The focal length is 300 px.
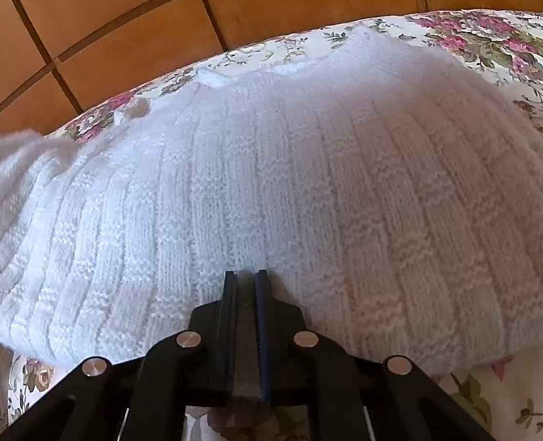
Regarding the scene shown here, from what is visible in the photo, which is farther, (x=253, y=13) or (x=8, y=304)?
(x=253, y=13)

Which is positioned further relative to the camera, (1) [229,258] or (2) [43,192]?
(2) [43,192]

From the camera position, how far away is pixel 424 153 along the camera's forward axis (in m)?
0.114

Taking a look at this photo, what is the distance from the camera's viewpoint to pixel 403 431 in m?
0.049

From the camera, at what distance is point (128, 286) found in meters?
0.117

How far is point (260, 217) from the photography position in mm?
120

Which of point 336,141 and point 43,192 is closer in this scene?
point 336,141

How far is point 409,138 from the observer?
120 millimetres

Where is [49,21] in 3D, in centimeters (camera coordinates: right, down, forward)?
(-46.1, -42.6, 40.4)

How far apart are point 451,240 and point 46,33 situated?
762mm

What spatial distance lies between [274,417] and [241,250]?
64 millimetres

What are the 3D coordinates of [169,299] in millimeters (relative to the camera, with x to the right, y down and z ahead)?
(-39, 32, 111)

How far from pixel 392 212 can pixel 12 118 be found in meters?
0.927

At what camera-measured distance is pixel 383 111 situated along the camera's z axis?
133mm

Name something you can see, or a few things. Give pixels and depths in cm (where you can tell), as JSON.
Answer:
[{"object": "floral bedspread", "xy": [536, 371]}, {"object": "small white ribbed-knit sweater", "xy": [267, 194], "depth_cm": 12.4}]

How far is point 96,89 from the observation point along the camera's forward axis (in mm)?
546

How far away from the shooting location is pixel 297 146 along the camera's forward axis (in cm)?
13.3

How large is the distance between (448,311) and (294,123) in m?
0.109
